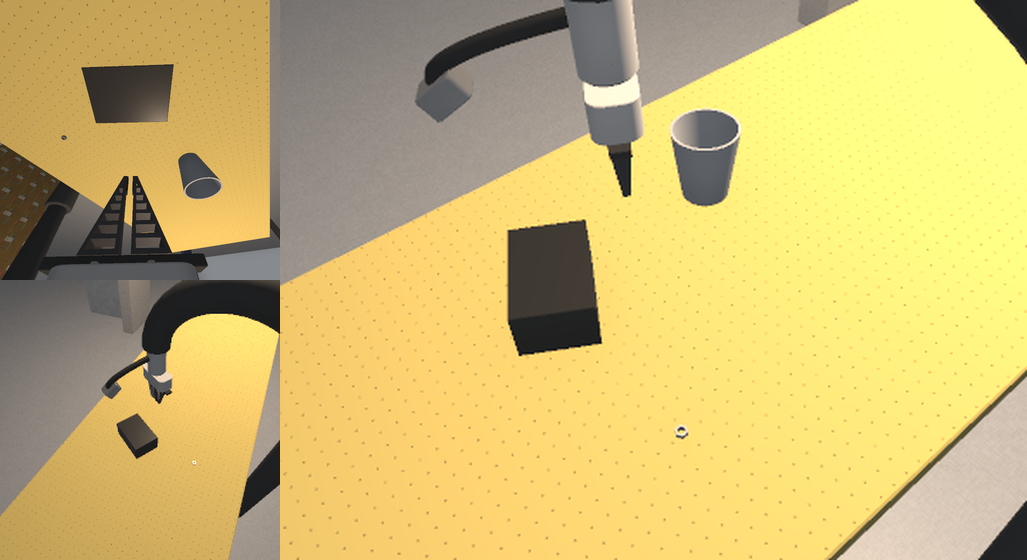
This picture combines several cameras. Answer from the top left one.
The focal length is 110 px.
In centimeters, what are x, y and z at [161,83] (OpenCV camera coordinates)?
(2.9, -7.5, 15.1)

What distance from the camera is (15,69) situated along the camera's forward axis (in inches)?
7.43

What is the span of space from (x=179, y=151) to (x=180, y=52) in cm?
19.7

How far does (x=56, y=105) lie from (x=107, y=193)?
0.988 feet

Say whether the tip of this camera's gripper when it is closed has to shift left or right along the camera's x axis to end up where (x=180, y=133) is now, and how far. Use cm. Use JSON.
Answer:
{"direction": "right", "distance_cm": 10.3}

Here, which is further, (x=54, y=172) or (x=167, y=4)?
(x=54, y=172)

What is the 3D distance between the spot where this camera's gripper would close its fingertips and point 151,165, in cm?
17.4

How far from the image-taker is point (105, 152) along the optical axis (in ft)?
0.93

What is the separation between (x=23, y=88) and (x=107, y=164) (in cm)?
22.6

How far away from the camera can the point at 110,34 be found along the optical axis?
16.4cm

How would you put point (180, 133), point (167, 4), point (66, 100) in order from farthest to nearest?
1. point (180, 133)
2. point (66, 100)
3. point (167, 4)

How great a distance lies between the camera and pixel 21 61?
18.3 centimetres

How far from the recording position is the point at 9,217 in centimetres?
83.9

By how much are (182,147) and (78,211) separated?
2038 mm

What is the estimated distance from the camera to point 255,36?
165 millimetres

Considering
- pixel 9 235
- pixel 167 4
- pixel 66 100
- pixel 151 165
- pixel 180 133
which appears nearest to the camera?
pixel 167 4

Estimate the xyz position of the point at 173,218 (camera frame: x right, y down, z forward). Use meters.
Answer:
(0.141, 0.334, 0.481)

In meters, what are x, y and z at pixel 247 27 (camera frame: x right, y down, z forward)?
(0.151, -0.158, 0.159)

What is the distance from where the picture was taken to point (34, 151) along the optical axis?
0.28 m

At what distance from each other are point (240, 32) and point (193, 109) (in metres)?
0.12

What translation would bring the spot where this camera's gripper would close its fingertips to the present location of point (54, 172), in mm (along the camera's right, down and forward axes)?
(-235, 46, 185)

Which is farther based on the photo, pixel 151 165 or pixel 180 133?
pixel 151 165

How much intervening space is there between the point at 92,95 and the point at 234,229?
0.80 metres

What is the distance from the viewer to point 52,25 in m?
0.16

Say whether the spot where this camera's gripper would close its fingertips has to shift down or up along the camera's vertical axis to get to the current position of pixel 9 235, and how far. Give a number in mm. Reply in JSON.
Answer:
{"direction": "down", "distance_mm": 631}

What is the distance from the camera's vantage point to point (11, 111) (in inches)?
8.98

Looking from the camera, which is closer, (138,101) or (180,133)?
(138,101)
